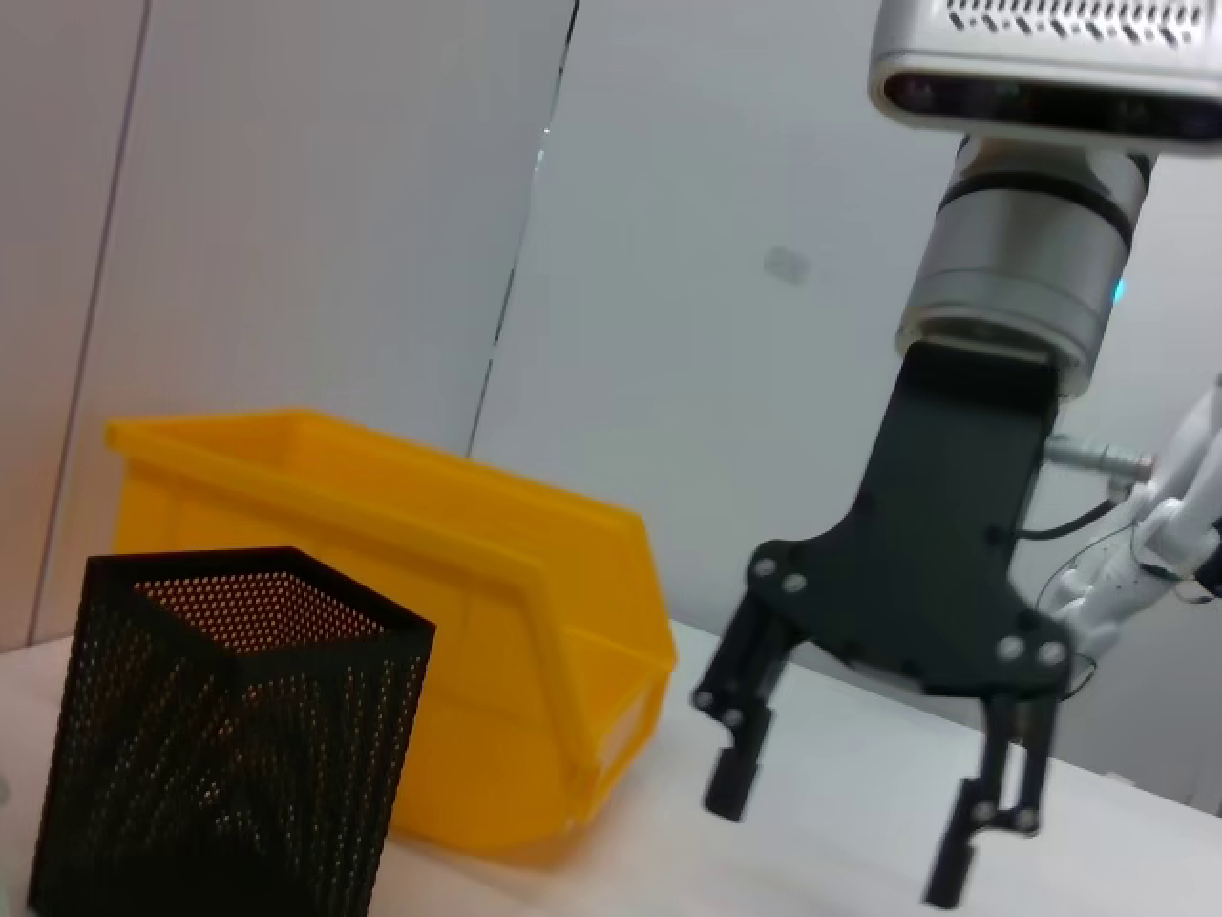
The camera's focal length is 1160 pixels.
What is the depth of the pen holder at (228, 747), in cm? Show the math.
Physical span ~ 9.6 cm
Edges: (61, 714), (399, 775)
Apparent span = sqrt((399 - 61)**2 + (775 - 714)**2) = 343 px
Distance = focal length * physical span / apparent span = 1160 * 9.6 / 343 = 32.5 cm
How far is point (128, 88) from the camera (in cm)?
48.4
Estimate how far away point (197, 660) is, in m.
0.30
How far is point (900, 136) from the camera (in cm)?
78.6
